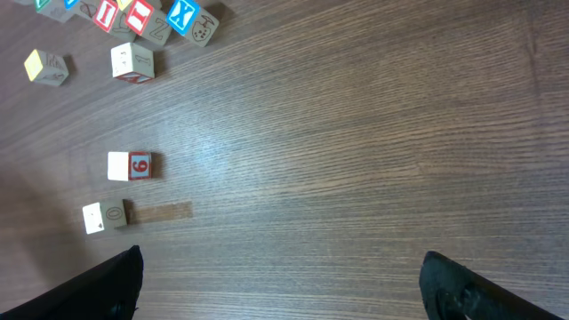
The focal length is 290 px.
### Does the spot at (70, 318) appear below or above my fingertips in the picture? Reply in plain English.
The spot at (70, 318) appears below the fingertips in the picture.

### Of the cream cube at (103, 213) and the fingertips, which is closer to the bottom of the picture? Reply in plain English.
The fingertips are closer to the bottom edge than the cream cube at (103, 213).

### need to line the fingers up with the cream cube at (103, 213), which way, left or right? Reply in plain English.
Horizontally, the cream cube at (103, 213) is offset from the gripper to the left.

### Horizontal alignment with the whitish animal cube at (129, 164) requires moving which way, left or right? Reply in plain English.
Compared with the jaws, the whitish animal cube at (129, 164) is off to the left.

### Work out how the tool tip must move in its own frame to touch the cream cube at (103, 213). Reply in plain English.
Measured from the fingertips in the end effector's frame, the cream cube at (103, 213) lies 191 mm left, 108 mm down and 180 mm forward.

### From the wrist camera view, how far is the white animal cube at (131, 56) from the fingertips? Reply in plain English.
Distance from the claw tips to the white animal cube at (131, 56) is estimated at 279 mm.

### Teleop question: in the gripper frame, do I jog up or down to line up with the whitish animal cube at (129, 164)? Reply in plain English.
In the gripper's own frame, pointing straight at the whitish animal cube at (129, 164) requires the gripper to move down.

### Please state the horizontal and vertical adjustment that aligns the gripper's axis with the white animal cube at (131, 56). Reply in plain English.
The alignment correction needed for the white animal cube at (131, 56) in gripper coordinates is 152 mm left and 46 mm up.

